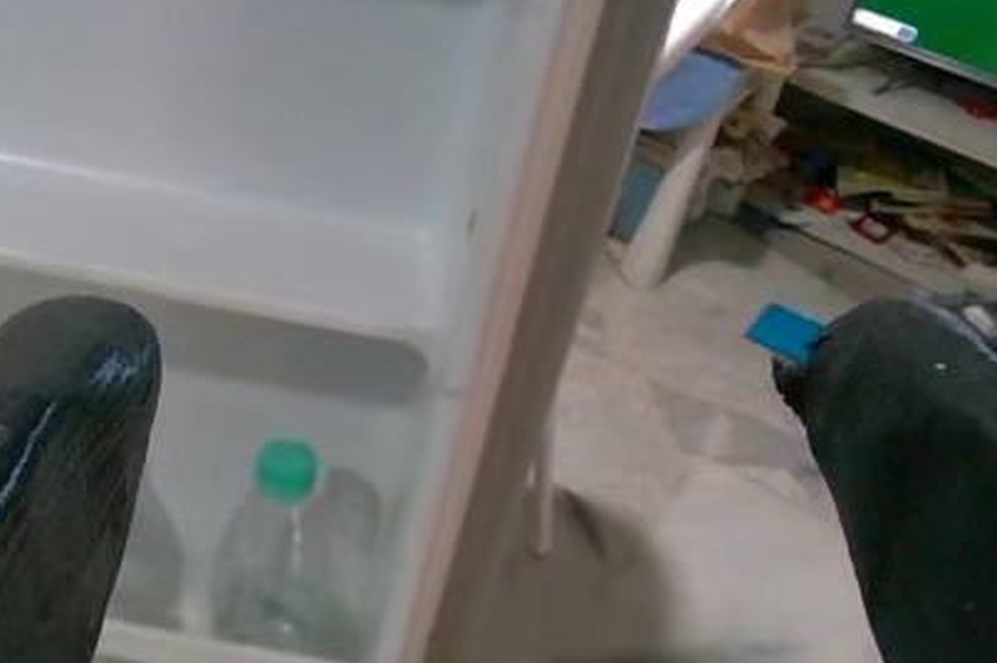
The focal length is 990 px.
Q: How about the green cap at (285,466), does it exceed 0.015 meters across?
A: yes
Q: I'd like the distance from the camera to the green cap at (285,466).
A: about 47.5 centimeters
